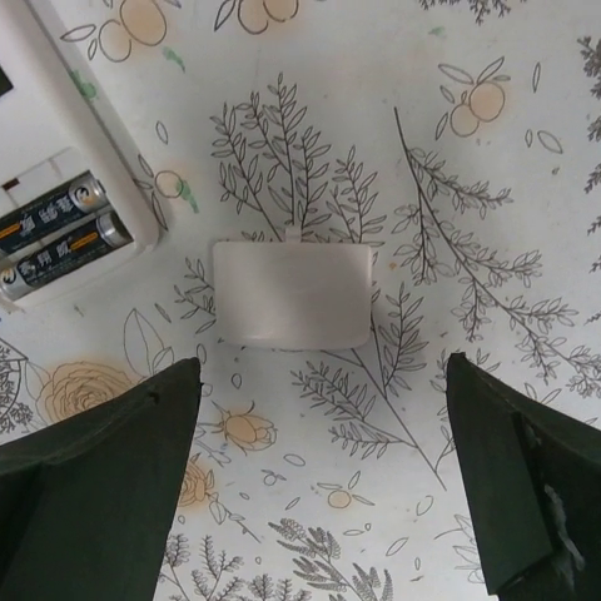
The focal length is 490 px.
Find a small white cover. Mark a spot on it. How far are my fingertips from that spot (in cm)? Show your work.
Where the fingertips would meet: pixel (322, 369), depth ≈ 14.9 cm
Small white cover: pixel (292, 296), depth ≈ 15.8 cm
Forward = object depth - fingertip depth = 15.8 - 14.9 = 0.9 cm
Right of the fingertips ≈ -1.0 cm
Down from the fingertips ≈ -2.2 cm
Distance = √(forward² + right² + down²) = √(0.9² + (-1.0)² + (-2.2)²) = 2.6 cm
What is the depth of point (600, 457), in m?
0.075
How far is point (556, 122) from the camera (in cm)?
13.6
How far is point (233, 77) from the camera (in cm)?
13.3
